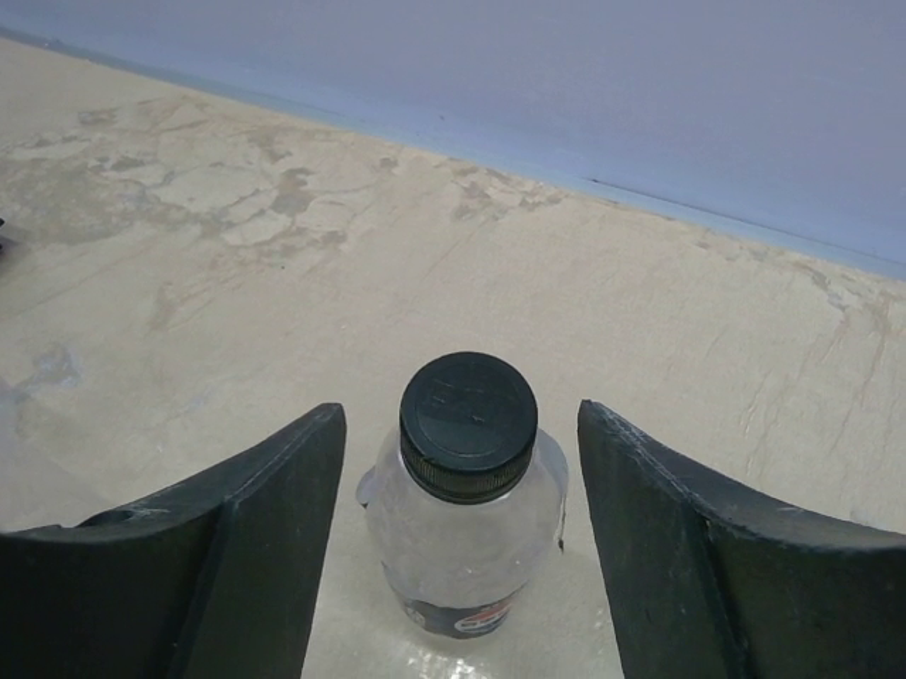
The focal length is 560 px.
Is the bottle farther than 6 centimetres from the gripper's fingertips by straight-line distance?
No.

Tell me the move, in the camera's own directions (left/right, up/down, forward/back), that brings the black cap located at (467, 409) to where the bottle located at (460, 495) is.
Left by 0.2 centimetres; down by 1.9 centimetres; forward by 0.4 centimetres.

